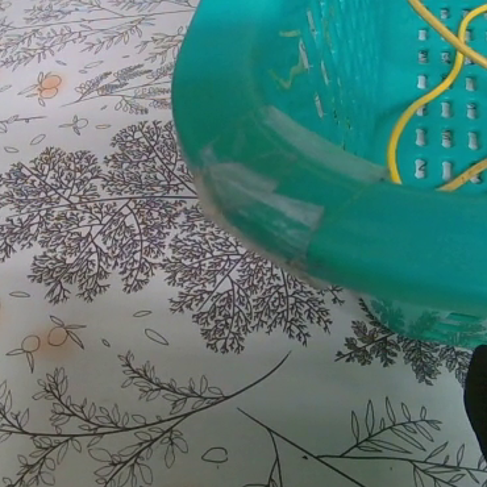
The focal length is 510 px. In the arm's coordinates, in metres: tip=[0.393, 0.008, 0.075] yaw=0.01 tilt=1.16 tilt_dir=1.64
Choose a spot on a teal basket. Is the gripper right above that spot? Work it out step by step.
Teal basket: pixel (306, 53)
Going straight down, the gripper lands at: (246, 450)
Offset right in the image ≈ 0.022 m
Offset up in the image ≈ 0.050 m
Image right, in the arm's axes = (cos(yaw), sin(yaw)) = (cos(0.01), sin(0.01)) = (1.000, 0.010)
Image up, in the arm's axes = (-sin(yaw), cos(yaw)) = (-0.010, 1.000)
Move = offset right × image right + offset up × image up = 0.022 × (1.000, 0.010) + 0.050 × (-0.010, 1.000) = (0.021, 0.050) m
New position = tip + move = (0.393, 0.008) + (0.021, 0.050) = (0.414, 0.058) m
Length of the move = √(0.021² + 0.050²) = 0.054 m
Lined up (within 0.02 m)? 0.054 ≥ 0.02, so no
